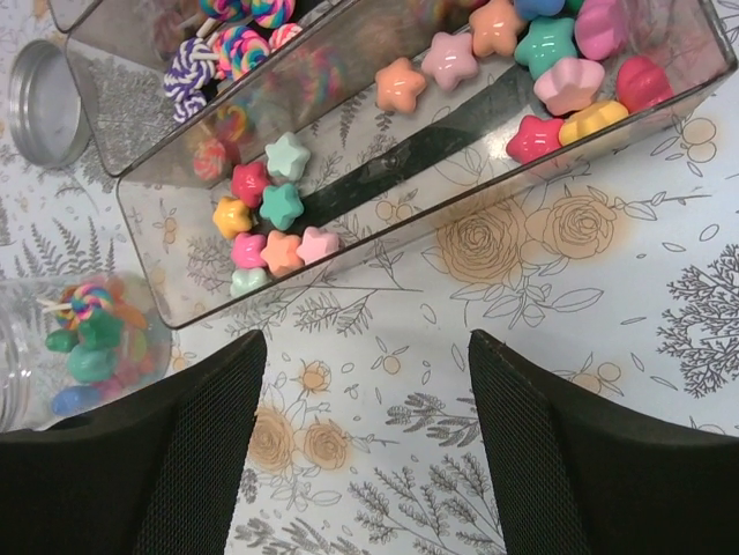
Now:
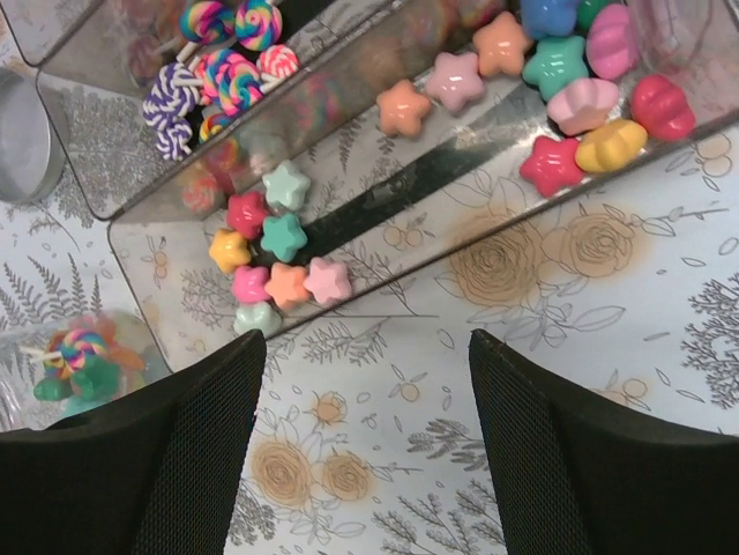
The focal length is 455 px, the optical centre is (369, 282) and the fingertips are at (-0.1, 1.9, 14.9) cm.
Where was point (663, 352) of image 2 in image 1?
[639, 336]
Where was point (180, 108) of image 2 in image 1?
[197, 80]
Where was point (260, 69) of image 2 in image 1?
[271, 46]
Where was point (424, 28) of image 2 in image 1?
[421, 6]
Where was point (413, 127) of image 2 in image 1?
[409, 104]
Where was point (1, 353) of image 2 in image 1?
[23, 306]
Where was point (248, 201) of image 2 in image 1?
[252, 171]
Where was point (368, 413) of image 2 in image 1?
[351, 383]
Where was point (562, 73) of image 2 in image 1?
[552, 53]
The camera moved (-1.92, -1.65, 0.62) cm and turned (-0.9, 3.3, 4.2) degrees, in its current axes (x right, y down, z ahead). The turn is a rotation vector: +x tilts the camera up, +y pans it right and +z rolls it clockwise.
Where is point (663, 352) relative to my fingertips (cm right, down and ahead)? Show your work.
Match in image 1: (639, 336)
Lens distortion: small
Corrected for the turn = (639, 336) rotated by (0.9, -3.3, -4.2) degrees = (607, 309)
Parallax in x = 607 - 663 = -56 px
Pixels from centre = 607 - 369 = 238 px
Depth = (focal length · move right - pixels from centre · move ahead) / parallax = (455 · (-1.92) - 238 · 0.62) / (-56) = (-873.6 - 147.56) / (-56) = -1021.16 / (-56) = 18.2 cm
Right of the camera = (x - centre x) · depth / focal length = (663 - 369) · 18.2 / 455 = 11.8 cm
Down from the camera = (y - centre y) · depth / focal length = (352 - 282) · 18.2 / 455 = 2.8 cm
From the fingertips = (right, down, depth) - fingertips = (11.8, 2.8, 18.2) - (-0.1, 1.9, 14.9) = (11.9, 0.9, 3.3) cm
If I closed now, would that point be between the fingertips? no
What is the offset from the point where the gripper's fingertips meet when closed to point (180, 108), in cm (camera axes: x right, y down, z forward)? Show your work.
Match in image 1: (197, 80)
Lens distortion: small
Corrected for the turn = (197, 80) rotated by (0.9, -3.3, -4.2) degrees = (150, 81)
Parallax in x = 150 - 180 = -30 px
Pixels from centre = 150 - 369 = -219 px
Depth = (focal length · move right - pixels from centre · move ahead) / parallax = (455 · (-1.92) - (-219) · 0.62) / (-30) = (-873.6 - (-135.78)) / (-30) = -737.82 / (-30) = 24.6 cm
Right of the camera = (x - centre x) · depth / focal length = (180 - 369) · 24.6 / 455 = -10.2 cm
Down from the camera = (y - centre y) · depth / focal length = (108 - 282) · 24.6 / 455 = -9.4 cm
From the fingertips = (right, down, depth) - fingertips = (-10.2, -9.4, 24.6) - (-0.1, 1.9, 14.9) = (-10.1, -11.3, 9.7) cm
If I closed now, would that point be between the fingertips? no
